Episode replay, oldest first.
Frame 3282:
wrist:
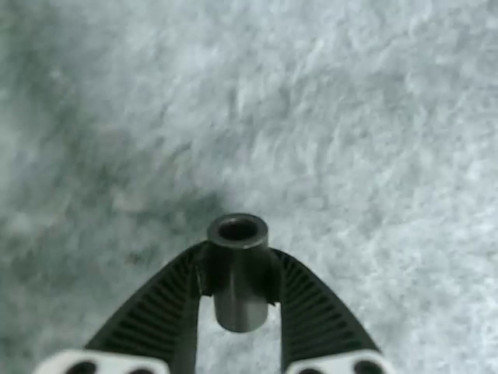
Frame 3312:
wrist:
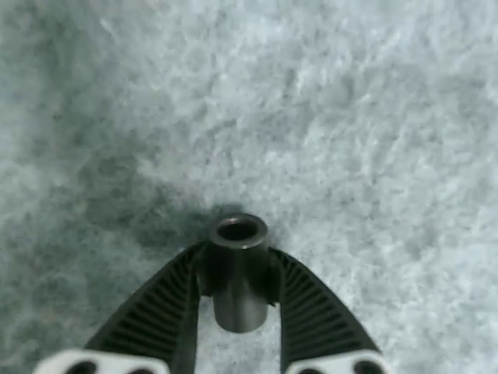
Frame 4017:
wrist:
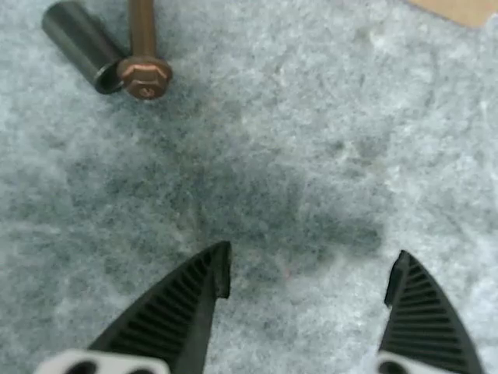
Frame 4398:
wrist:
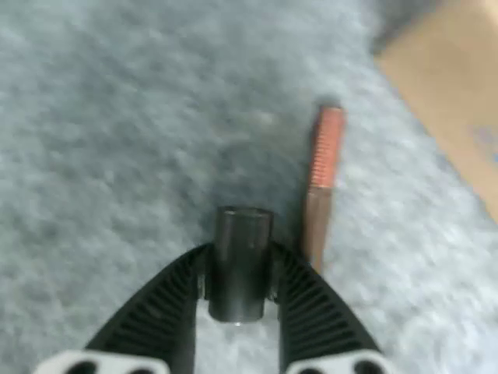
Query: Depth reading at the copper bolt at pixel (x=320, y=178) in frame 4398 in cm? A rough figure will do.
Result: 12 centimeters
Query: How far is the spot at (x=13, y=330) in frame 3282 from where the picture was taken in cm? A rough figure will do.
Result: 16 centimeters
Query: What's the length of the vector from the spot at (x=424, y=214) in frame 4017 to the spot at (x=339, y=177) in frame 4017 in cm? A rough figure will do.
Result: 4 centimeters
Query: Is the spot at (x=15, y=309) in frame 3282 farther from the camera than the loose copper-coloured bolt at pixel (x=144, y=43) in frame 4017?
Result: Yes
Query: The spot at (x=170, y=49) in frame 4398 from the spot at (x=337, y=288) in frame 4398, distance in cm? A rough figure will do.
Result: 10 centimeters
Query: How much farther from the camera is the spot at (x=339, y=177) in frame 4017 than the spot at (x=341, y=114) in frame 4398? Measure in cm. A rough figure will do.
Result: 2 centimeters
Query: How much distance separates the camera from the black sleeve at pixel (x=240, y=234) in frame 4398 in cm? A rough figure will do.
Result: 11 centimeters
